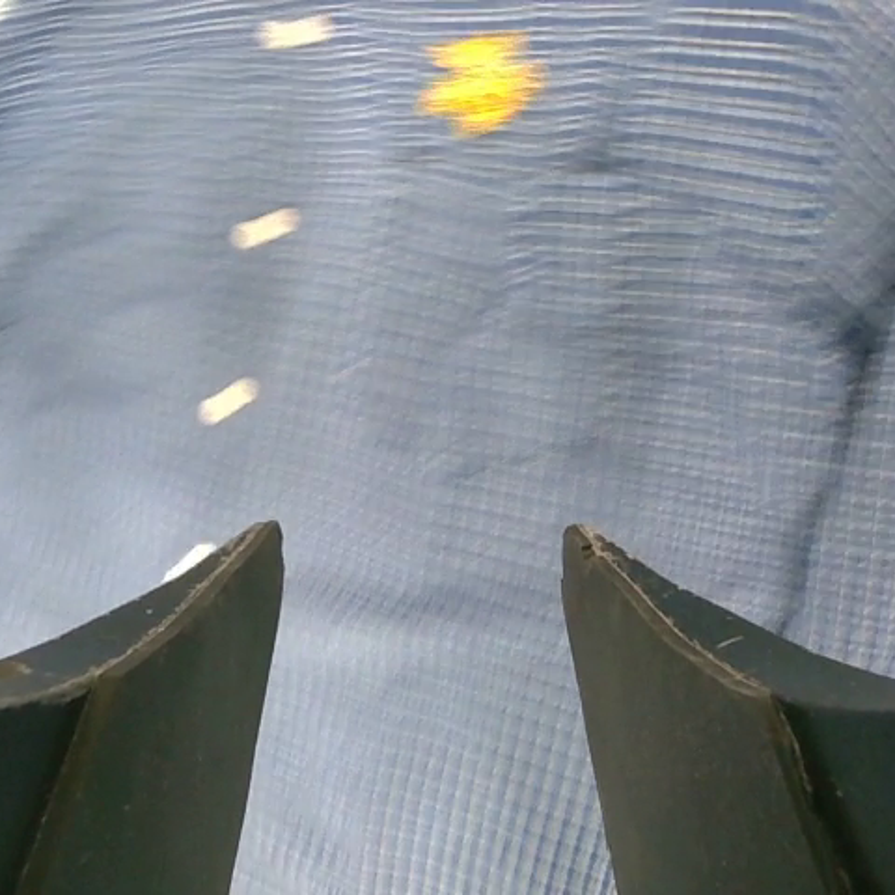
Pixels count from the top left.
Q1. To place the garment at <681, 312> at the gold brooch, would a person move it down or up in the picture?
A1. up

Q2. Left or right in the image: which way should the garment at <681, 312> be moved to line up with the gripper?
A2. left

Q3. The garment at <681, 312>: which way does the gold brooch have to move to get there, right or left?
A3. right

